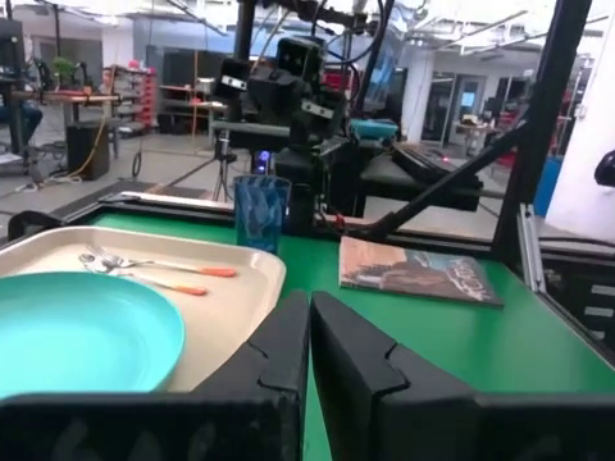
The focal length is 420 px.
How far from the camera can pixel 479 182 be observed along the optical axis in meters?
1.029

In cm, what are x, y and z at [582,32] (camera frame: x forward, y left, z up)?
(63.2, -39.4, 28.6)

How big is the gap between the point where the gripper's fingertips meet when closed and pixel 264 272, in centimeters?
46.6

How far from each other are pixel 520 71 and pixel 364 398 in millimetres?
5494

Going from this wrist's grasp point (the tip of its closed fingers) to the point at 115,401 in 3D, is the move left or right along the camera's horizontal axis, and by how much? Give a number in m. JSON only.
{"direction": "left", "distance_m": 0.016}

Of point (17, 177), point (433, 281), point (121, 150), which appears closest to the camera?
point (433, 281)

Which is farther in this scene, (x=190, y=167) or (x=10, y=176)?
(x=190, y=167)

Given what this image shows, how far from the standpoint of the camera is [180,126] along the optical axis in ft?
18.430

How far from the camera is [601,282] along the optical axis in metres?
0.733

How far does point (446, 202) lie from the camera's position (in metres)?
1.086

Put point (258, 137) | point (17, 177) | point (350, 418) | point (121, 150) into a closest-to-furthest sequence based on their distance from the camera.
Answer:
point (350, 418) < point (258, 137) < point (17, 177) < point (121, 150)

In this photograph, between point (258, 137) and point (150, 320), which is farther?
point (258, 137)

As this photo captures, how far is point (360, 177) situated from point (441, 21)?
4195mm

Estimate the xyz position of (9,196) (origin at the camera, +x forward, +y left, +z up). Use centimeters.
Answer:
(348.9, 267.7, 30.7)

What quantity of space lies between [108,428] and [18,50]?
5.263 meters

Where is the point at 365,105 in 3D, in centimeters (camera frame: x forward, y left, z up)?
(102.2, -13.8, 30.3)

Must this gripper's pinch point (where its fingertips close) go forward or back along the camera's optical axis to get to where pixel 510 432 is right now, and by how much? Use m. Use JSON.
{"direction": "back", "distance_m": 0.073}

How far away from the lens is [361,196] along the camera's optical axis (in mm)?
1117

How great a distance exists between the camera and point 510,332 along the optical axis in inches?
19.88

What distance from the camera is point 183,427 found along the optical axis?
0.033 m

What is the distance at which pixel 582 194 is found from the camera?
4.103 meters

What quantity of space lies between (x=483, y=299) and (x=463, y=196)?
0.555 m

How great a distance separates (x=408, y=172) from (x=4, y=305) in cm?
97.6

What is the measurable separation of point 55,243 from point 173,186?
3.814 meters

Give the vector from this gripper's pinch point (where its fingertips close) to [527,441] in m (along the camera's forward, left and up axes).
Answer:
(-0.073, -0.018, 0.002)

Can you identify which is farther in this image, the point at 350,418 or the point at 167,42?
the point at 167,42

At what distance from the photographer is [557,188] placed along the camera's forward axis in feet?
14.140
